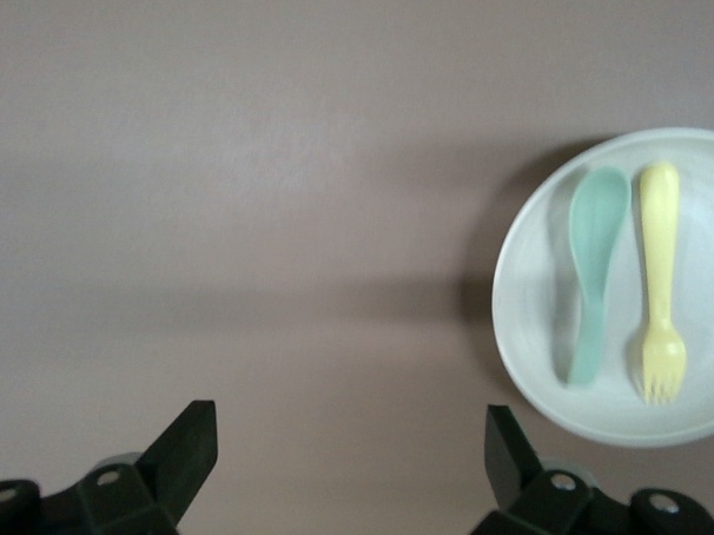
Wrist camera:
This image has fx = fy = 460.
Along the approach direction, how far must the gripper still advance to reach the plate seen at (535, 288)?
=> Roughly 14.3 centimeters
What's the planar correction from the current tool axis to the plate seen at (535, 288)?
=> 11.3 centimeters to the right, then 2.9 centimeters up
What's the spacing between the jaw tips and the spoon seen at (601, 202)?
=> Roughly 20.9 centimeters
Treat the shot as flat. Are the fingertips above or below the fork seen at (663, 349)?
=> Below
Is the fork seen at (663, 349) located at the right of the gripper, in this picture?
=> Yes
